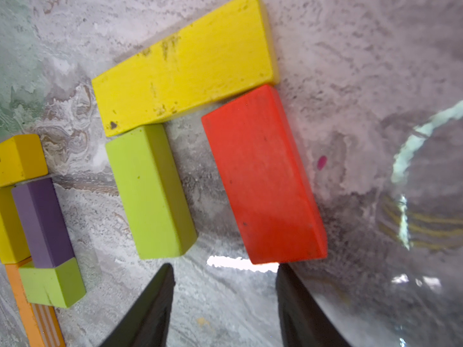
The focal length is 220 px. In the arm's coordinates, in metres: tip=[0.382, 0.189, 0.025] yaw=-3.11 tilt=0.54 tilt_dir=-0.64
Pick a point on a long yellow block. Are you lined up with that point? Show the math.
Long yellow block: at (188, 62)
Spot straight below the gripper: (235, 259)
Error right in the image ≈ -0.013 m
Error up in the image ≈ 0.084 m
Image right, in the arm's axes = (cos(yaw), sin(yaw)) = (cos(-3.11), sin(-3.11)) = (-1.000, -0.032)
Image up, in the arm's axes = (-sin(yaw), cos(yaw)) = (0.032, -1.000)
Move = error right × image right + error up × image up = -0.013 × (-1.000, -0.032) + 0.084 × (0.032, -1.000) = (0.016, -0.084) m
Target = tip + move = (0.382, 0.189) + (0.016, -0.084) = (0.398, 0.105) m
Length of the move = √(0.016² + (-0.084)²) = 0.086 m
Lined up (within 0.02 m)? 0.086 ≥ 0.02, so no
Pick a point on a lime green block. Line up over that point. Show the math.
Lime green block: at (151, 191)
Spot straight below the gripper: (235, 259)
Error right in the image ≈ -0.036 m
Error up in the image ≈ 0.032 m
Image right, in the arm's axes = (cos(yaw), sin(yaw)) = (cos(-3.11), sin(-3.11)) = (-1.000, -0.032)
Image up, in the arm's axes = (-sin(yaw), cos(yaw)) = (0.032, -1.000)
Move = error right × image right + error up × image up = -0.036 × (-1.000, -0.032) + 0.032 × (0.032, -1.000) = (0.037, -0.031) m
Target = tip + move = (0.382, 0.189) + (0.037, -0.031) = (0.419, 0.158) m
Length of the move = √(0.037² + (-0.031)²) = 0.048 m
Already lined up (within 0.02 m)? 0.048 ≥ 0.02, so no
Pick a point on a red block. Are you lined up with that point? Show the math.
Red block: at (264, 179)
Spot straight below the gripper: (235, 259)
Error right in the image ≈ 0.018 m
Error up in the image ≈ 0.044 m
Image right, in the arm's axes = (cos(yaw), sin(yaw)) = (cos(-3.11), sin(-3.11)) = (-1.000, -0.032)
Image up, in the arm's axes = (-sin(yaw), cos(yaw)) = (0.032, -1.000)
Move = error right × image right + error up × image up = 0.018 × (-1.000, -0.032) + 0.044 × (0.032, -1.000) = (-0.017, -0.045) m
Target = tip + move = (0.382, 0.189) + (-0.017, -0.045) = (0.365, 0.144) m
Length of the move = √((-0.017)² + (-0.045)²) = 0.048 m
Lined up (within 0.02 m)? 0.048 ≥ 0.02, so no
